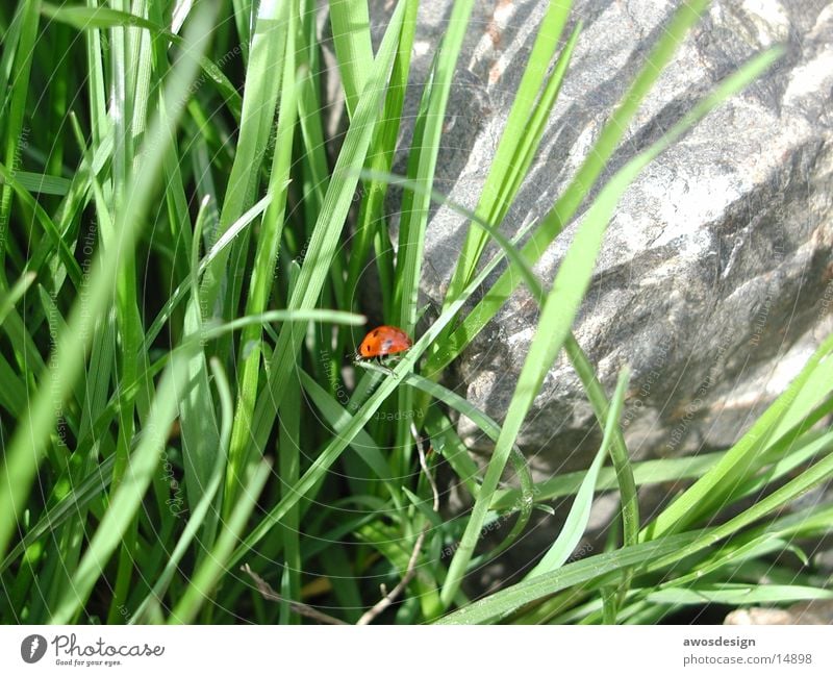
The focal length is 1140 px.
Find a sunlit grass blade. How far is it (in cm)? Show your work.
Location: (568, 307)
Edges: (443, 595), (776, 49)
Apparent span = sqrt((776 - 443)^2 + (595 - 49)^2) = 640 px
Real span ≈ 6.9 cm
Depth = focal length * real span / apparent span = 1140 * 6.9 / 640 = 12.3 cm
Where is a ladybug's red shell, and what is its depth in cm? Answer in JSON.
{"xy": [383, 343], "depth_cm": 14.3}
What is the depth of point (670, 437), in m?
0.159
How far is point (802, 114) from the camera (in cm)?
15.7
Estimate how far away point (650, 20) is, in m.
0.158
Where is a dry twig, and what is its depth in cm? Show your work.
Location: (293, 604)
Edges: (241, 569), (345, 624)
Apparent span = sqrt((345 - 241)^2 + (624 - 569)^2) = 118 px
Real span ≈ 1.5 cm
Depth = focal length * real span / apparent span = 1140 * 1.5 / 118 = 14.5 cm
